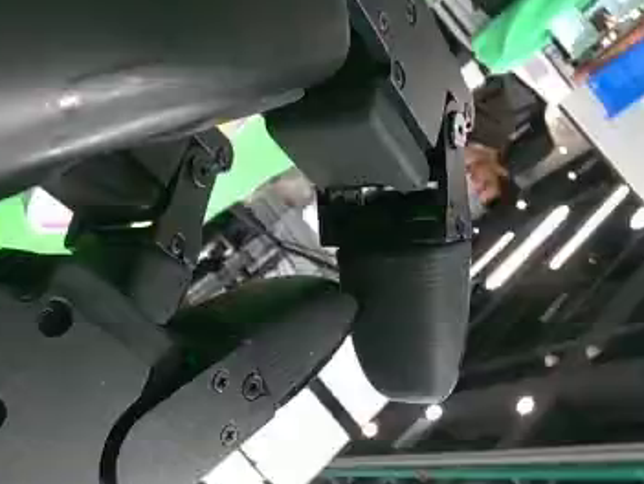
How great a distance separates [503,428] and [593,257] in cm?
199.3

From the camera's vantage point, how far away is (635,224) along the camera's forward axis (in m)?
5.839

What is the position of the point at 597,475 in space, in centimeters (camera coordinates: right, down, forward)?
(146.6, 125.3, 372.7)

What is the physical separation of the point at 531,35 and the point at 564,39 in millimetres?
53

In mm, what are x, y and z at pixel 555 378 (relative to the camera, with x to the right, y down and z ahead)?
(1589, 936, 4822)

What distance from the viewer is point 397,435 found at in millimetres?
5655

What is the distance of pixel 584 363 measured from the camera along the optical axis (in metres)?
4.723

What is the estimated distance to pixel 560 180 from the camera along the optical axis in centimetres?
642.2

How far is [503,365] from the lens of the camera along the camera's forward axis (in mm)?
5455

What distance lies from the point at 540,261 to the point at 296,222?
12.031 feet

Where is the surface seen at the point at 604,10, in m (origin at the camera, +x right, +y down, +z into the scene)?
(0.393, -0.324, 0.991)

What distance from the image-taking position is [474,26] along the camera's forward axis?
42.45 inches

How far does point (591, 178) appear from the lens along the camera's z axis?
630.4 centimetres

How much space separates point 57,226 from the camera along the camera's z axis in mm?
405

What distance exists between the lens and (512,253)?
6.375m
